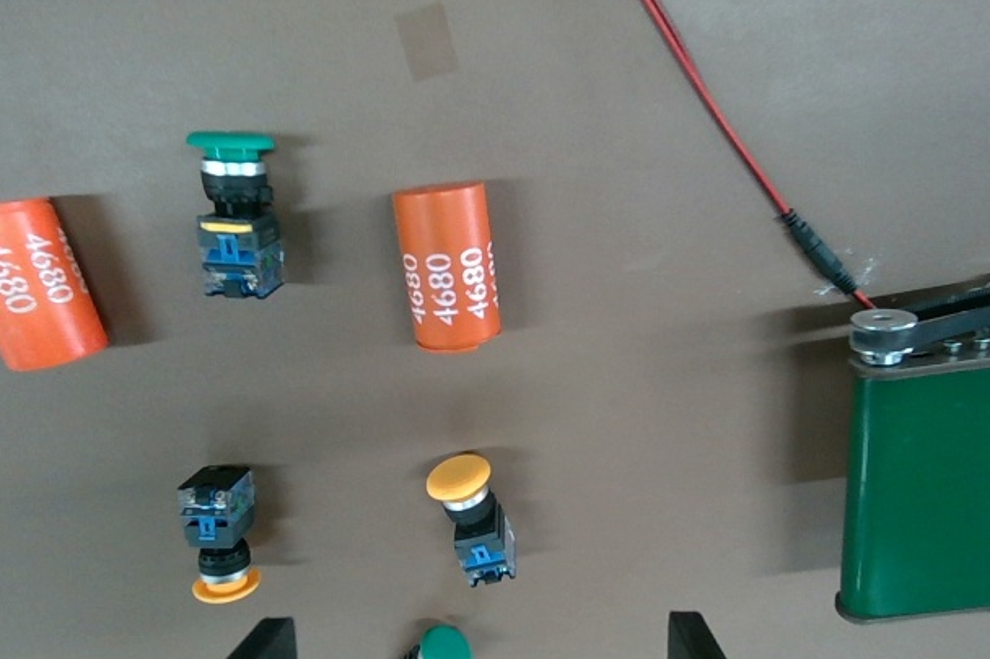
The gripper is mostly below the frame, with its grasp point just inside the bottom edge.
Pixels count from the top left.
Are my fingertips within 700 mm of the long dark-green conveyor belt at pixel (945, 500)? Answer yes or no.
Yes.
